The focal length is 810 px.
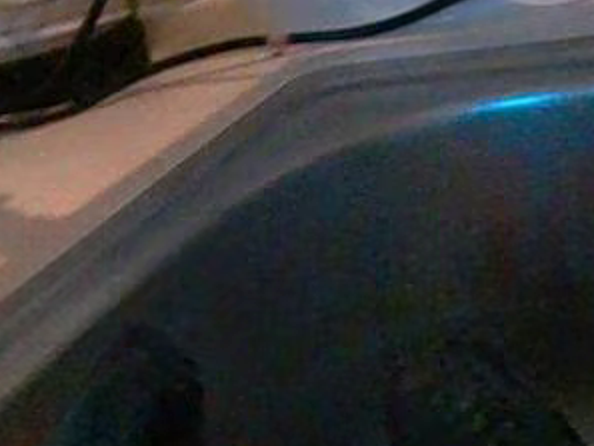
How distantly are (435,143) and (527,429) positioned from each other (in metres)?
0.259

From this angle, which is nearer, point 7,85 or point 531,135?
point 531,135

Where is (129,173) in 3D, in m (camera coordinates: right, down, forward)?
(-0.075, -0.022, 0.356)

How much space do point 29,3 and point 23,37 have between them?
0.085 feet

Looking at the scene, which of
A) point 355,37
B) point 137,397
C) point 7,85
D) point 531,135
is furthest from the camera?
point 7,85

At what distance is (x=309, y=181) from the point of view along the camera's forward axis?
0.319 metres

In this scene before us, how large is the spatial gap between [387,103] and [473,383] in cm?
27.2

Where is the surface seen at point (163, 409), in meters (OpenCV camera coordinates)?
(-0.014, 0.019, 0.080)

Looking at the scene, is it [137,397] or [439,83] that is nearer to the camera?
[137,397]

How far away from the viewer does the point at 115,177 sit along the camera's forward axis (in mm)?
356

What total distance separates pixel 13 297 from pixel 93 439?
20.7 centimetres

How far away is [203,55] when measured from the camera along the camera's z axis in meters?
0.470

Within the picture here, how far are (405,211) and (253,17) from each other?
0.617 ft

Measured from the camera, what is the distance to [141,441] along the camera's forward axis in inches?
2.88

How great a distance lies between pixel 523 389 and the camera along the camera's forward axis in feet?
0.273

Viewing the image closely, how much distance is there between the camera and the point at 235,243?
296 mm

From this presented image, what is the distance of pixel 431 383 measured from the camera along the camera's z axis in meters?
0.086

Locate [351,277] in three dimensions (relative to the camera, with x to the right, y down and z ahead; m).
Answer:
(0.021, 0.022, 0.324)

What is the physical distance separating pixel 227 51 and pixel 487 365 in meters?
0.401

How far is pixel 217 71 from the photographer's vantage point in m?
0.454

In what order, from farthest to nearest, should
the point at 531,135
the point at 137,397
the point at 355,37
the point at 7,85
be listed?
the point at 7,85 > the point at 355,37 > the point at 531,135 > the point at 137,397

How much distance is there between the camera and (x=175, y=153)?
1.194 ft

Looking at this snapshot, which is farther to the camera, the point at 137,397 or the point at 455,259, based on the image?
the point at 455,259
